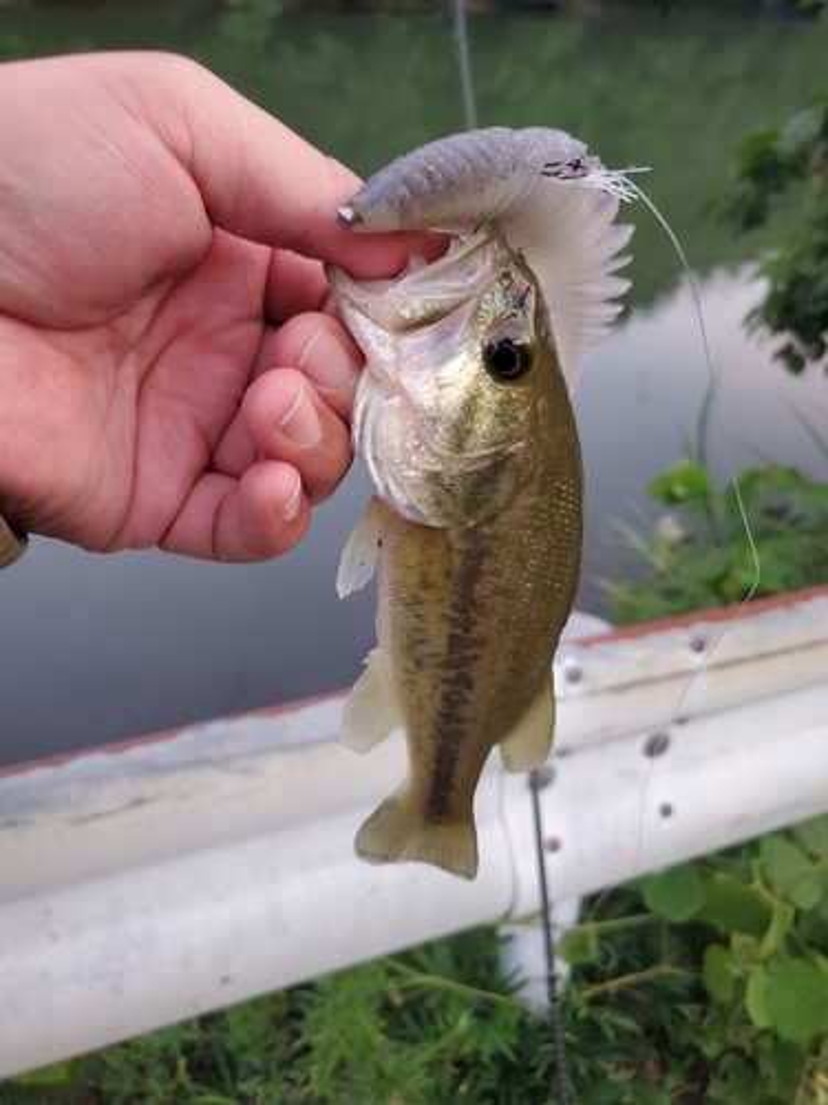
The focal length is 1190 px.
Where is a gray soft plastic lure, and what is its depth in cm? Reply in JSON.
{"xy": [524, 213], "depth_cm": 29.5}
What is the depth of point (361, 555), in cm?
33.4
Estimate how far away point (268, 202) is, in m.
0.33
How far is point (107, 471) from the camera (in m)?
0.37
